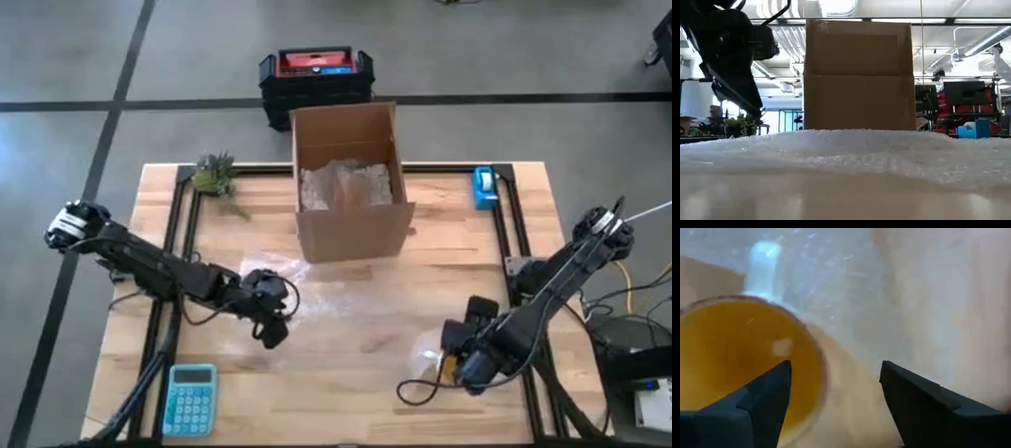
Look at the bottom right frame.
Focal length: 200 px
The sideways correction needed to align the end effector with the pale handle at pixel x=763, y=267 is 6.2 cm left.
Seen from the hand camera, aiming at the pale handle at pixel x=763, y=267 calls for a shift up.
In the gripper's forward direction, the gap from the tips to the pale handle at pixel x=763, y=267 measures 8.6 cm.
